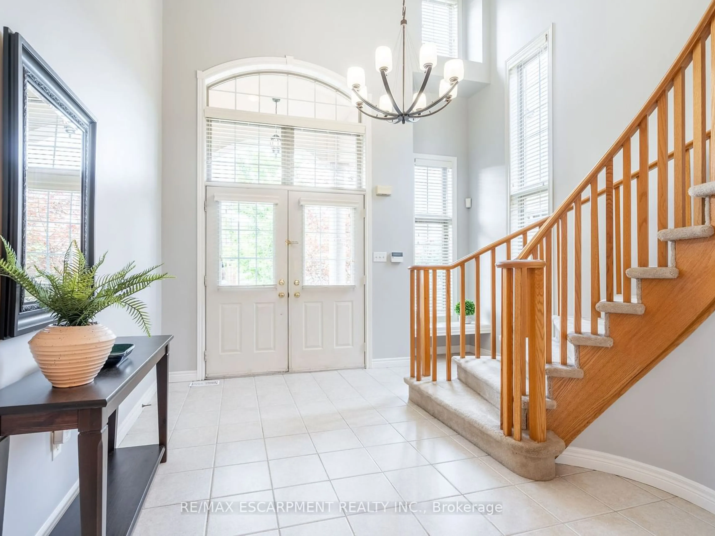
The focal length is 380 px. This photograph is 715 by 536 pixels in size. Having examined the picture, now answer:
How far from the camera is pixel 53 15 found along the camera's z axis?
1633mm

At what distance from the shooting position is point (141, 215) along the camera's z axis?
3.04 m

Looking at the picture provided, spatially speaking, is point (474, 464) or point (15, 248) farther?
point (474, 464)

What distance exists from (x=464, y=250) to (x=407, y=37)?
9.02ft

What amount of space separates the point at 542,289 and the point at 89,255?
245cm

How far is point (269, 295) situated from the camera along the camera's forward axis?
406 cm

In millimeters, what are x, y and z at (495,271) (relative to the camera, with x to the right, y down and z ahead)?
(1136, 32, 3157)

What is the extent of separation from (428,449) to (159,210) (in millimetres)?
3237

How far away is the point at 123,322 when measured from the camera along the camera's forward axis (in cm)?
254

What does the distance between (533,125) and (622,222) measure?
2.32m

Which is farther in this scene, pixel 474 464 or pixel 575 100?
pixel 575 100

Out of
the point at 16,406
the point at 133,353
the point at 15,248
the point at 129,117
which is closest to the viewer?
the point at 16,406

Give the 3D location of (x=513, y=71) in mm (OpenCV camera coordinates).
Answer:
(1834, -2322, 4527)

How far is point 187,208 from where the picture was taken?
3817 mm

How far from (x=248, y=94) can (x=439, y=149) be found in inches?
102

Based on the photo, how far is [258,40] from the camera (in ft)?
13.3

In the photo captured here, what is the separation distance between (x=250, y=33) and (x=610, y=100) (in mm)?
3596

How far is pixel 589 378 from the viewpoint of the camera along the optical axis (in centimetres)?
216

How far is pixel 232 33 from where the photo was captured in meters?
3.98

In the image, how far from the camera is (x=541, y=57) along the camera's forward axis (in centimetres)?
414

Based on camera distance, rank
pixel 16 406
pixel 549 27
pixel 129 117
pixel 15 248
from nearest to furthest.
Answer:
pixel 16 406 → pixel 15 248 → pixel 129 117 → pixel 549 27

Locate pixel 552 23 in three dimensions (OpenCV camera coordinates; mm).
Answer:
(1979, -2499, 3922)

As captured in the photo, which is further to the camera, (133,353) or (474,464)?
(474,464)
